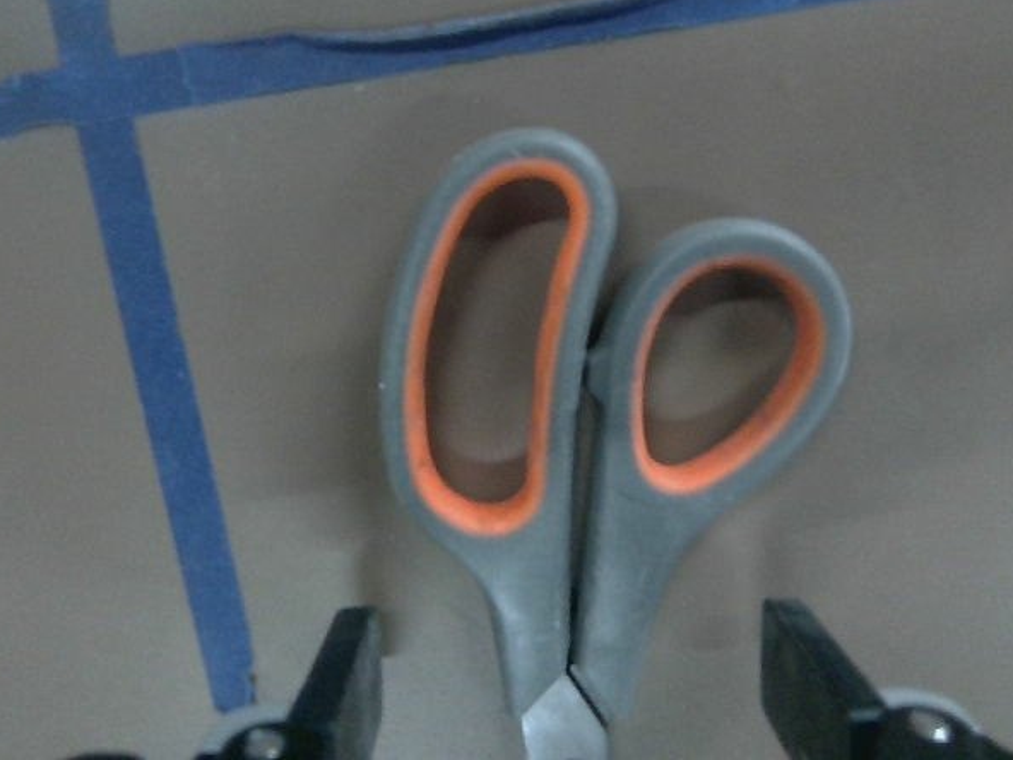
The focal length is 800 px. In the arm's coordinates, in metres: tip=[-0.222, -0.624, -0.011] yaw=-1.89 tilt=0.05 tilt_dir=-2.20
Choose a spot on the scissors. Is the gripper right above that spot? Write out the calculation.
Scissors: pixel (570, 670)
Going straight down, the gripper lands at: (567, 638)
Error right in the image ≈ -0.001 m
Error up in the image ≈ 0.000 m
Image right, in the arm's axes = (cos(yaw), sin(yaw)) = (cos(-1.89), sin(-1.89)) = (-0.314, -0.949)
Image up, in the arm's axes = (-sin(yaw), cos(yaw)) = (0.949, -0.314)
Move = error right × image right + error up × image up = -0.001 × (-0.314, -0.949) + 0.000 × (0.949, -0.314) = (0.000, 0.001) m
Target = tip + move = (-0.222, -0.624) + (0.000, 0.001) = (-0.222, -0.623) m
Length of the move = √(0.000² + 0.001²) = 0.001 m
Lined up (within 0.02 m)? 0.001 < 0.02, so yes
